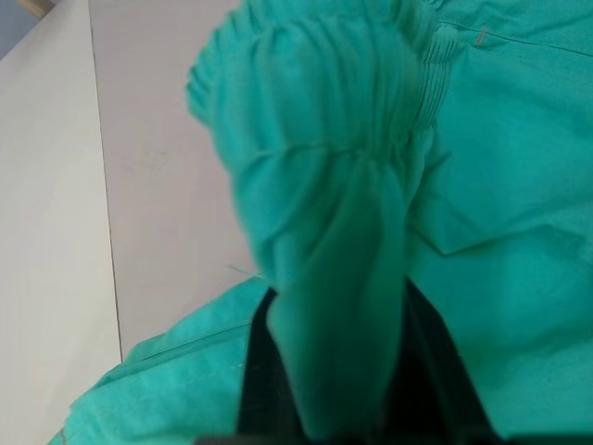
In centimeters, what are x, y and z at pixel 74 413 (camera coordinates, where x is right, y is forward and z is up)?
(-9.5, 15.5, -8.3)

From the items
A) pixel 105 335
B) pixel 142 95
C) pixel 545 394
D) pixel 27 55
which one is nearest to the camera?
pixel 545 394

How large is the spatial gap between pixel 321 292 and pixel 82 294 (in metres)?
0.31

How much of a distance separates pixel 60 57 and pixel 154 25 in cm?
19.1

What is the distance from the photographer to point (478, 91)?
0.17 metres

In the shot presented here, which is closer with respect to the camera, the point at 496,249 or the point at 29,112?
the point at 496,249

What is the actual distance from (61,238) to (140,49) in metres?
0.22

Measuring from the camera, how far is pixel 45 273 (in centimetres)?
34.7

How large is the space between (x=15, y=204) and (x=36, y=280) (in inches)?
5.02

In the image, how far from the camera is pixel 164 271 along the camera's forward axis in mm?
275

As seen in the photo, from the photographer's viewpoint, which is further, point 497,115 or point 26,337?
point 26,337

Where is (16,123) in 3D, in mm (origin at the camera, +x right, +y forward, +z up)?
(-379, 490, 133)

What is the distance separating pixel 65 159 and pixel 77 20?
24.4cm

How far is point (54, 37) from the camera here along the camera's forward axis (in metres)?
0.52

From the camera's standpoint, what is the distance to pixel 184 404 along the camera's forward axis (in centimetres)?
14.2

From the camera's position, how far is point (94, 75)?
0.42m

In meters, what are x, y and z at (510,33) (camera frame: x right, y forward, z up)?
(0.102, 0.170, 0.089)

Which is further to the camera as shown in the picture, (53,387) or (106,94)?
(106,94)

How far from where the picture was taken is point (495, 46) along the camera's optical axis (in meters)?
0.17

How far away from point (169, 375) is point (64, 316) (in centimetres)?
22.4

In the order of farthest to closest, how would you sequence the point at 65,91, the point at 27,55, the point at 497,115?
the point at 27,55, the point at 65,91, the point at 497,115

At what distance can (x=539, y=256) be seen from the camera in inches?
5.48

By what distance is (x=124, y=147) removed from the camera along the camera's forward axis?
34.9 centimetres
